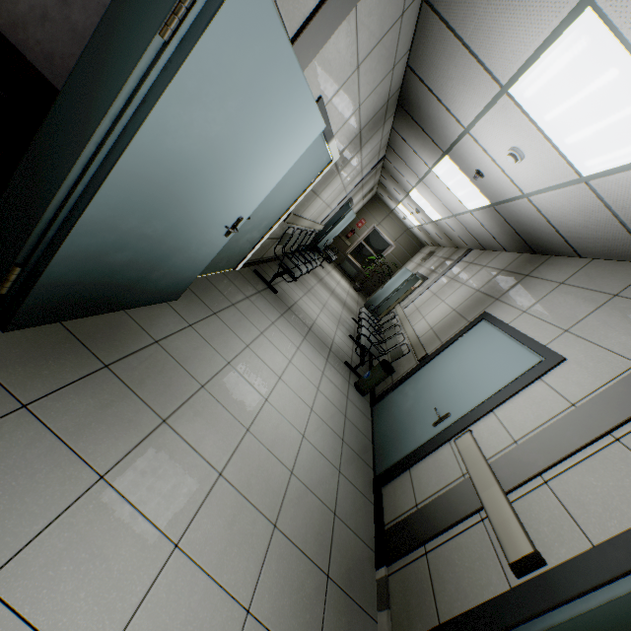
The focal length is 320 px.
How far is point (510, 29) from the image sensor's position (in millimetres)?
2117

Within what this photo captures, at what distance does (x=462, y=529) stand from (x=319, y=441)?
1.41 metres

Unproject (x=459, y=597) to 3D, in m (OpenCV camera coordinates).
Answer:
(0.87, 1.70, 1.89)

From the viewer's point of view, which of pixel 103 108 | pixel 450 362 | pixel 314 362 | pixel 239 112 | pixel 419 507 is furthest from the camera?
pixel 314 362

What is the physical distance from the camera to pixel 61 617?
114cm

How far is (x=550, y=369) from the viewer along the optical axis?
2715mm

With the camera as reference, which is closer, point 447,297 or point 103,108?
point 103,108

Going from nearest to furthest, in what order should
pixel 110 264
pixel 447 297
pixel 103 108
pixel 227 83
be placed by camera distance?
pixel 103 108 → pixel 227 83 → pixel 110 264 → pixel 447 297

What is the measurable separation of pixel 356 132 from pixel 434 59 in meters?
1.24

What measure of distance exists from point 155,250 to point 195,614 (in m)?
1.97

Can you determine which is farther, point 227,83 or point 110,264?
point 110,264

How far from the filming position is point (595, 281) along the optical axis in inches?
125

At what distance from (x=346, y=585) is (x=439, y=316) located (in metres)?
4.47

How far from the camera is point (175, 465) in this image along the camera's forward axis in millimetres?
1866

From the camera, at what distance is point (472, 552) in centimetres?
204

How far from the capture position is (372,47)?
2580mm

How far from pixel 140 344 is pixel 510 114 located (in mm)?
3620

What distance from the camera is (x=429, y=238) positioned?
35.8ft

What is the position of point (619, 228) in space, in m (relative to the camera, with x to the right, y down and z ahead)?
(2.66, -0.76, 2.76)

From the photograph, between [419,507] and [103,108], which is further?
[419,507]

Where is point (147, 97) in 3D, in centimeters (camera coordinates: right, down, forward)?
(-68, -88, 127)

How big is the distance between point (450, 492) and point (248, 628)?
5.58 ft

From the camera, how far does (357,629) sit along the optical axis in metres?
1.99
